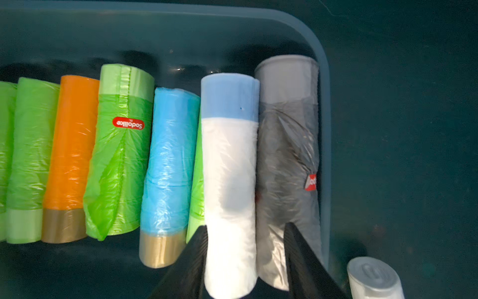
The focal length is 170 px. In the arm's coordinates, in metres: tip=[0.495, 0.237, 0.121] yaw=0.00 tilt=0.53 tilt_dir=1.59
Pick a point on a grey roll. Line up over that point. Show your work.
Grey roll: pixel (286, 74)
Spot straight below the gripper: (245, 225)
Offset right in the picture ≈ 0.027 m
Offset up in the picture ≈ 0.097 m
Picture right, in the arm's axes = (cos(yaw), sin(yaw)) = (cos(0.00), sin(0.00)) = (1.000, 0.000)
Picture up, in the arm's axes = (-sin(yaw), cos(yaw)) = (0.000, 1.000)
Move = offset right × picture right + offset up × picture up = 0.027 × (1.000, 0.000) + 0.097 × (0.000, 1.000) = (0.027, 0.097) m
Target = tip + move = (0.495, 0.237) + (0.027, 0.097) = (0.522, 0.334) m
Length of the move = √(0.027² + 0.097²) = 0.101 m
Lined up before moving (within 0.02 m)? 0.101 ≥ 0.02, so no
